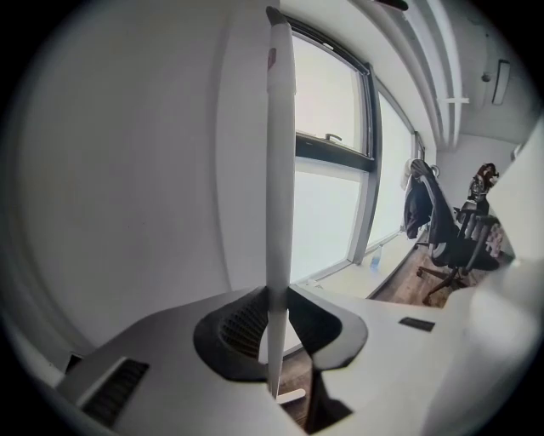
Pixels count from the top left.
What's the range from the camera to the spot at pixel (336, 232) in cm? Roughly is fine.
approx. 85cm
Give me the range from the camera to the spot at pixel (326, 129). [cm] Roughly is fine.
approx. 60cm
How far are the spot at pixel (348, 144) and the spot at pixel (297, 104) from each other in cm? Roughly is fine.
approx. 42cm
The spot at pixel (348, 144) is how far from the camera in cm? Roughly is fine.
approx. 70cm
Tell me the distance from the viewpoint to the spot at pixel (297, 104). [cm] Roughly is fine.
approx. 50cm
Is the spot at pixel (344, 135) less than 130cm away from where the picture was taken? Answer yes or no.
yes
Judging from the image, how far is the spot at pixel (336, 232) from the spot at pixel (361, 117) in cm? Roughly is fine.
approx. 86cm
